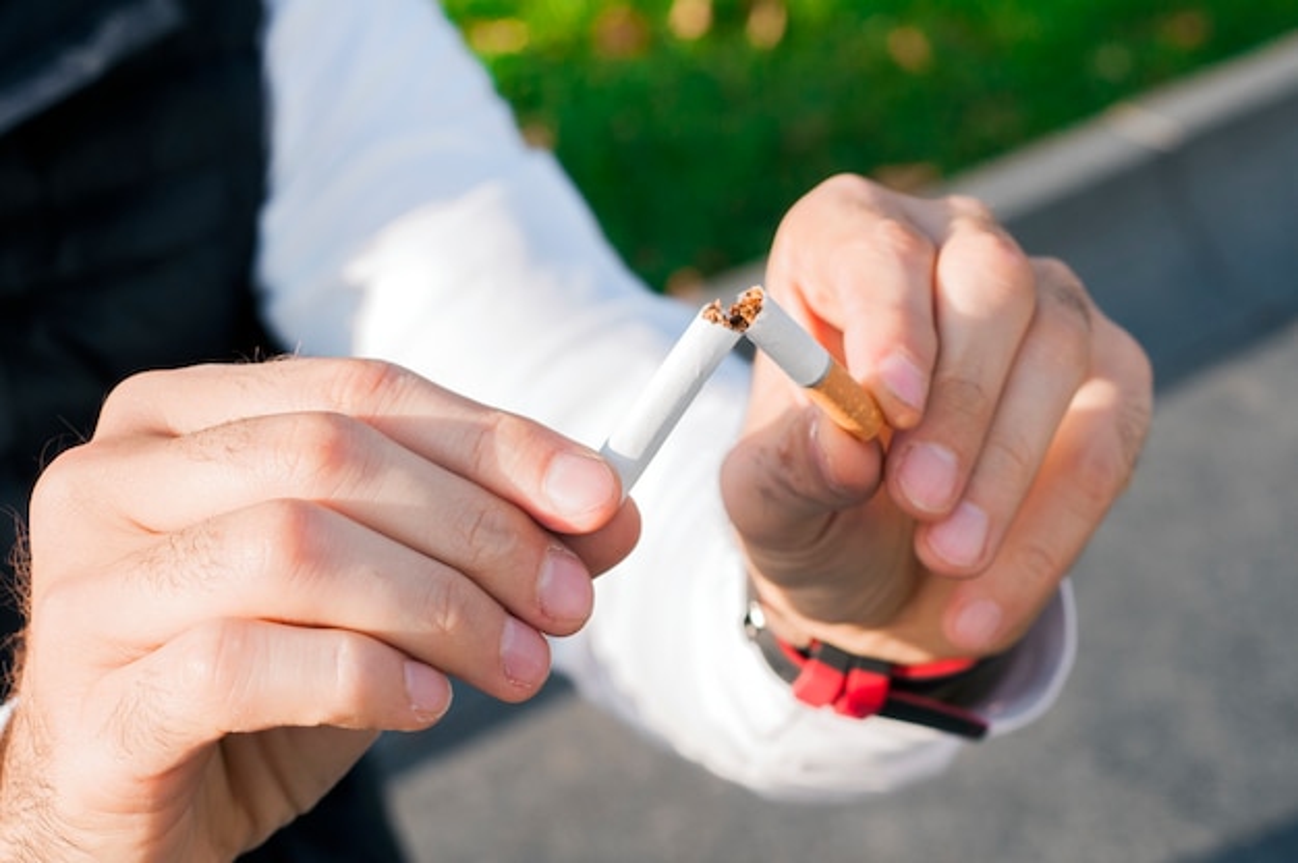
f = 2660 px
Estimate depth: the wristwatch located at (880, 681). The wristwatch located at (880, 681) sits about 56.2 centimetres away.
